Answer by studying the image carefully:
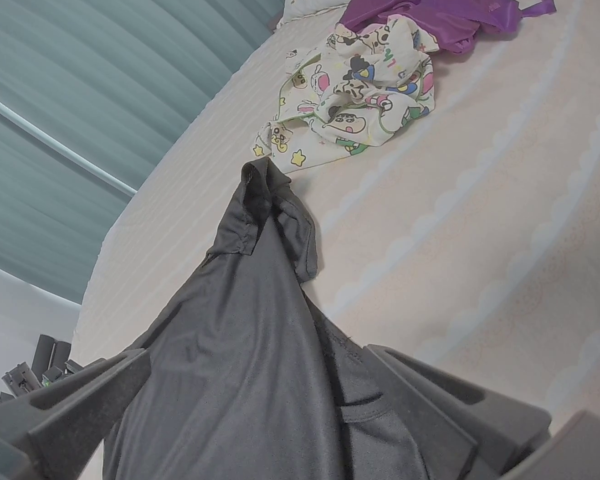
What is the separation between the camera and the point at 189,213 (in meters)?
0.480

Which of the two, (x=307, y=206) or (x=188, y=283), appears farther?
(x=188, y=283)

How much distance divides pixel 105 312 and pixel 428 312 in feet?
2.702

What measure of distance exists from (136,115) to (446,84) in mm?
1575

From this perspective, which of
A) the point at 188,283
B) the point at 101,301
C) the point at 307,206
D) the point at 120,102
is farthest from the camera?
the point at 120,102

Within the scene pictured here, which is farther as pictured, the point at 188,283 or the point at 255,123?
the point at 255,123

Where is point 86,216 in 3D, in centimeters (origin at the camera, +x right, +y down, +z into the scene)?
(-160.5, -17.4, 133.2)

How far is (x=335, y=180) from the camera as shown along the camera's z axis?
0.894ft

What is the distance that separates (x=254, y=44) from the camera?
3.843 ft

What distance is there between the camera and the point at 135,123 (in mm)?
1145

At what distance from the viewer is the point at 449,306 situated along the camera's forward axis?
0.511ft

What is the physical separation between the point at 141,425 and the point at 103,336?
39.5cm

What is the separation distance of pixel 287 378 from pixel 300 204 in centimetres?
17.8

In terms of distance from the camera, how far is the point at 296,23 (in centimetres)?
78.3

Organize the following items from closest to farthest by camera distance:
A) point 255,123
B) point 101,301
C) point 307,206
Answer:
1. point 307,206
2. point 255,123
3. point 101,301

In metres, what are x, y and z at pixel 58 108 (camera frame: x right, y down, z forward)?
(-1.412, -0.817, 0.827)

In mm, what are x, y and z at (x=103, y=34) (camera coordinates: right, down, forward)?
(-1016, -1158, 733)

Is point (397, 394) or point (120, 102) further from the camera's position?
point (120, 102)

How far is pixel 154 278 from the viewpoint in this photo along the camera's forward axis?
443 millimetres

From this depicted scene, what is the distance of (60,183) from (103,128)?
1.820ft

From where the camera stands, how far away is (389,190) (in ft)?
0.744

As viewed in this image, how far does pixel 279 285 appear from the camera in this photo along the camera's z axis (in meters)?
0.238

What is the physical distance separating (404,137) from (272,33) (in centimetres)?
152.0
